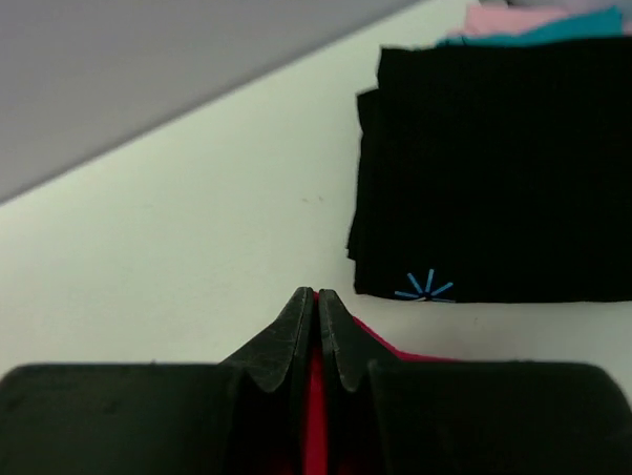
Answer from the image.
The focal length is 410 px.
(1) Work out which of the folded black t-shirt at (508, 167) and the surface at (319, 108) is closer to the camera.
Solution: the folded black t-shirt at (508, 167)
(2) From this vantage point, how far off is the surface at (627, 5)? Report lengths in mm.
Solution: 372 millimeters
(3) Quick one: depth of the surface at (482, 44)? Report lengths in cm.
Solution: 35.7 centimeters
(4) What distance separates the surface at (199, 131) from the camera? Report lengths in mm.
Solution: 479 millimeters
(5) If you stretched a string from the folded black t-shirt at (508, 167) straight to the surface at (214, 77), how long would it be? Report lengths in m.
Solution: 0.337 meters
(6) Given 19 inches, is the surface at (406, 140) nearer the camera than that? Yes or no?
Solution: yes
